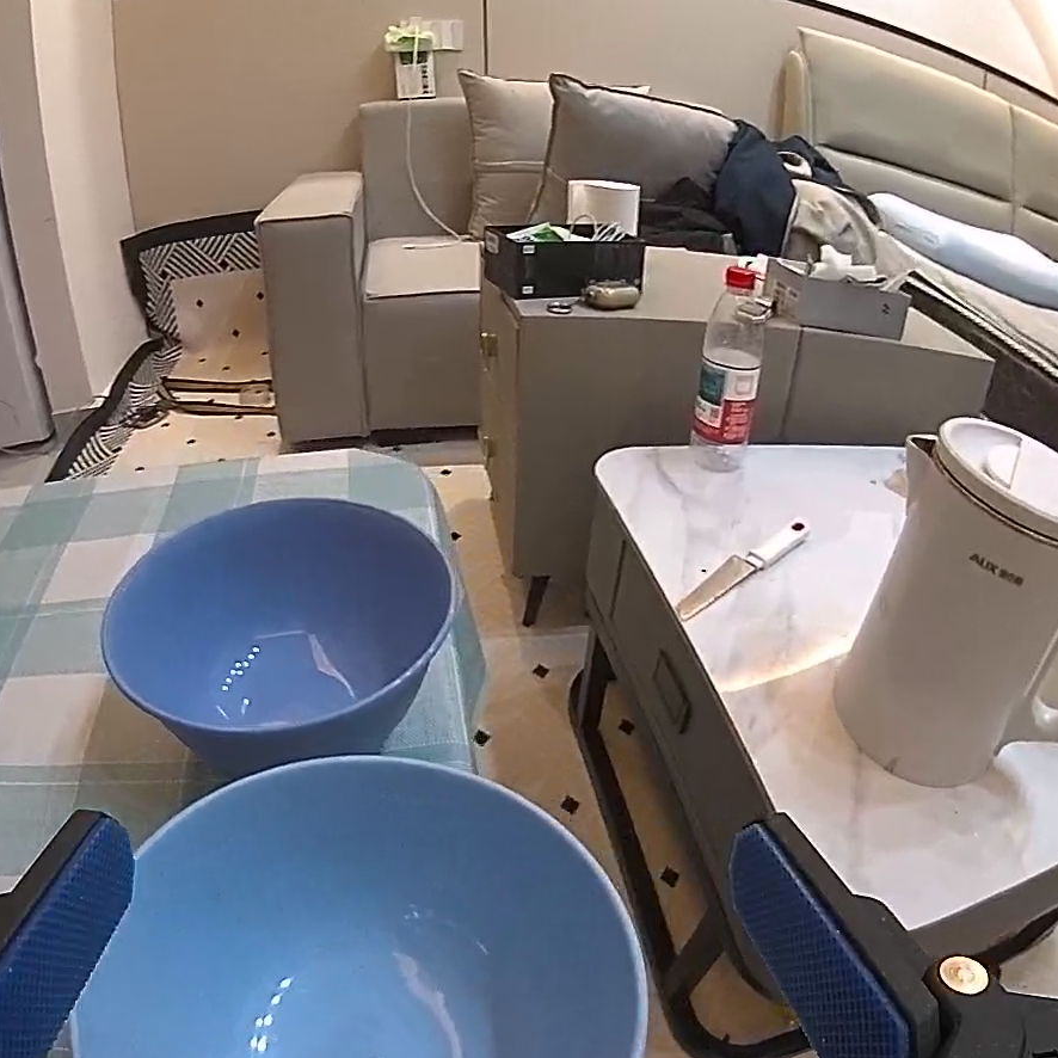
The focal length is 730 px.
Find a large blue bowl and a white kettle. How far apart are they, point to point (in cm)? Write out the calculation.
Large blue bowl: at (281, 633), depth ~ 40.0 cm
White kettle: at (1010, 558), depth ~ 32.1 cm
Offset across the image ~ 41.6 cm
Depth offset = 40.0 - 32.1 = 7.9 cm
Total distance = sqrt(offset across the image**2 + depth offset**2) = sqrt(41.6**2 + 7.9**2) = 42.3 cm
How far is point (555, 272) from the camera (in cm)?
79.8
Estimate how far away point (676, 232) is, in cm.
128.7
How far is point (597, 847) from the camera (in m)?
0.802
